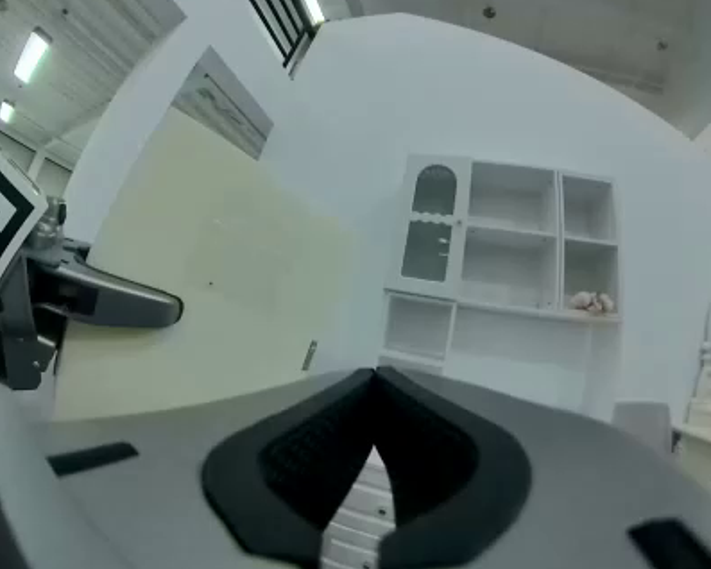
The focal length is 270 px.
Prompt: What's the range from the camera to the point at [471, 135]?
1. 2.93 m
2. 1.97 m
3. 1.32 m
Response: 3. 1.32 m

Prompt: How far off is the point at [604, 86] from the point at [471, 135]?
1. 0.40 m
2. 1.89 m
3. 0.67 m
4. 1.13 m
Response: 4. 1.13 m

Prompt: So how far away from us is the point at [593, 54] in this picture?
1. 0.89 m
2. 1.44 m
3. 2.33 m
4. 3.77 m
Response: 3. 2.33 m

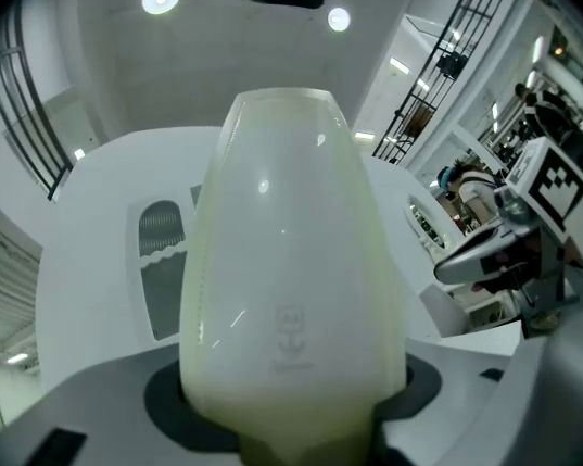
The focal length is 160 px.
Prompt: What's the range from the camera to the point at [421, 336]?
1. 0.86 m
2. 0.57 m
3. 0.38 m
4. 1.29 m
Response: 2. 0.57 m

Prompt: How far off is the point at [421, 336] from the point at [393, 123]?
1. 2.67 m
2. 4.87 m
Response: 2. 4.87 m

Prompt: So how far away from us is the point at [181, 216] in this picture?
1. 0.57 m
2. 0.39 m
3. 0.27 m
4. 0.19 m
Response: 1. 0.57 m

